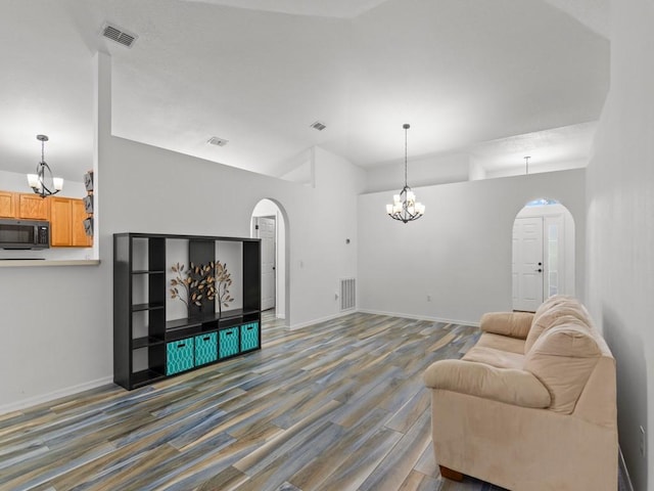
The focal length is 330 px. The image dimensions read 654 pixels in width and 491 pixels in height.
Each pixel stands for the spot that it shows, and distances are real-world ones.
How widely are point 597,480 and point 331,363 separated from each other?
2718 millimetres

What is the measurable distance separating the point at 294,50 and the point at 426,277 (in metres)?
4.57

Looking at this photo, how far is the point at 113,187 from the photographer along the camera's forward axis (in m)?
3.45

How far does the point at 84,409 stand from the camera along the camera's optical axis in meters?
2.85

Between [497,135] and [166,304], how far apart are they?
5.72 m

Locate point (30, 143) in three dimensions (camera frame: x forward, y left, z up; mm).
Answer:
(4684, 4228, 1448)

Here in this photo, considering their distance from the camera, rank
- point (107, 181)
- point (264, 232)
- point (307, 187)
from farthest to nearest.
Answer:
point (264, 232) > point (307, 187) > point (107, 181)

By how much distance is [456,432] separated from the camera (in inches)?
75.6

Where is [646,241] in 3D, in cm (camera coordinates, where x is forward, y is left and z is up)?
(158, -154, 2)

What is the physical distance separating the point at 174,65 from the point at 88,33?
31.4 inches

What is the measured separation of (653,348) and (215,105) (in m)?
4.86

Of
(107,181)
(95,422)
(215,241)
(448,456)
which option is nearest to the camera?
(448,456)

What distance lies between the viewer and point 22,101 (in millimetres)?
3771

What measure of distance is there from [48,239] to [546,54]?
25.5 ft

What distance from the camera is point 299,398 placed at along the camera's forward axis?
3.06m

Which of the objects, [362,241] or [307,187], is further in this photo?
[362,241]

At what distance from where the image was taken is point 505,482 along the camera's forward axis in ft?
5.84

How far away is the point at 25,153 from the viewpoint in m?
4.96

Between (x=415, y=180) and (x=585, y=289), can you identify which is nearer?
(x=585, y=289)

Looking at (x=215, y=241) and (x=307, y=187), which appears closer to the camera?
(x=215, y=241)

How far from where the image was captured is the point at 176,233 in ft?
13.2

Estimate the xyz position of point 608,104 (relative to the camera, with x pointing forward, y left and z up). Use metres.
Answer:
(2.86, -2.45, 1.22)

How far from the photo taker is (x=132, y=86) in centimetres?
384
